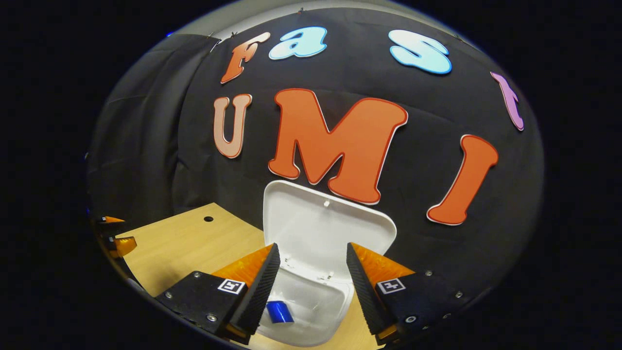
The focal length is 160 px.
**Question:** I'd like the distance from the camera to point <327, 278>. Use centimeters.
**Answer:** 22.0

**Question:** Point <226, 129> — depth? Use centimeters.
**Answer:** 53.5

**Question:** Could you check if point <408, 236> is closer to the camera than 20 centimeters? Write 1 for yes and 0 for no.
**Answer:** 0

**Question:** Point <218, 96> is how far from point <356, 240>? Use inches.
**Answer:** 31.0

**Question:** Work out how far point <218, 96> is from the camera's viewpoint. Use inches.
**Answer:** 20.2

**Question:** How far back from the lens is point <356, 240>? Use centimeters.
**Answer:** 17.4

